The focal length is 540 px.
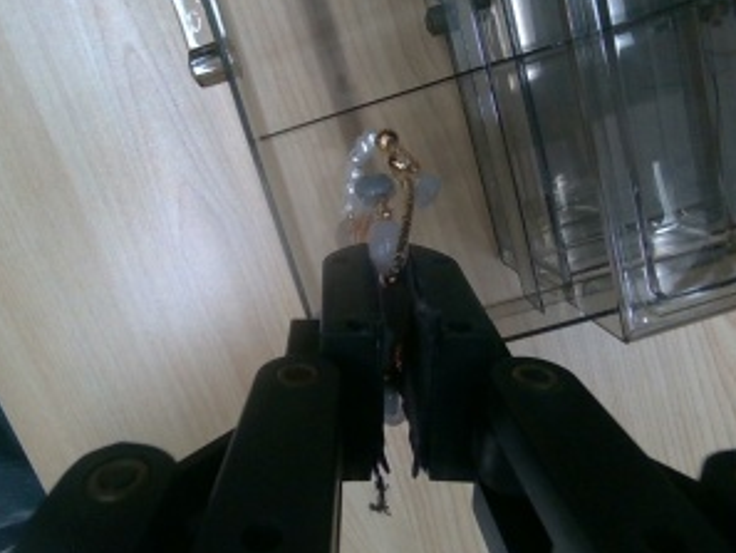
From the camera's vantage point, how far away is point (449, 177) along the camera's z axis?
0.24 metres

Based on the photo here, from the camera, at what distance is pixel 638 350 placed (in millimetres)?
265

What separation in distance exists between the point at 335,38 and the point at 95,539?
208 mm

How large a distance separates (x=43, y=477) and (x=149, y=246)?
0.440 ft

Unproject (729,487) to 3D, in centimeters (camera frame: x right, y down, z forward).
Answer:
(3.8, 2.2, 6.0)

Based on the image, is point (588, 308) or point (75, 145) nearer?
point (588, 308)

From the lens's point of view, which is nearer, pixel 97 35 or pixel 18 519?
pixel 97 35

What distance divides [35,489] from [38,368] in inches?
4.81

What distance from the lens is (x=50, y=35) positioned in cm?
21.0

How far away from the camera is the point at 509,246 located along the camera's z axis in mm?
242

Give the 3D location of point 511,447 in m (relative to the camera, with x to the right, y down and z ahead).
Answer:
(0.017, 0.021, 0.068)

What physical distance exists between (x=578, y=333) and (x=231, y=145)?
181 mm

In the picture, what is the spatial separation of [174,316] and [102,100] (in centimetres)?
9.9

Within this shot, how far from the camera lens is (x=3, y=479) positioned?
0.992 feet

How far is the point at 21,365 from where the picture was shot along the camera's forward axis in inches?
9.63

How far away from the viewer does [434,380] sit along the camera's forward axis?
8.2 centimetres

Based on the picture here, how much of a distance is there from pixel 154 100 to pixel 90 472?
0.646 ft

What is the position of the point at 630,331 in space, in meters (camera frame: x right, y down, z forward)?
(0.069, 0.014, 0.147)

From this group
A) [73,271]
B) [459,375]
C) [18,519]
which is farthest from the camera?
[18,519]

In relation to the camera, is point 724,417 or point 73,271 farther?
point 724,417

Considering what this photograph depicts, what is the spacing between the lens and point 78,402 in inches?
9.90

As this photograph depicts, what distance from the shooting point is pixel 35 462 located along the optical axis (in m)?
0.26

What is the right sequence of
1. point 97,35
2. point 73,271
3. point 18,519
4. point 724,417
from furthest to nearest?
point 18,519 → point 724,417 → point 73,271 → point 97,35
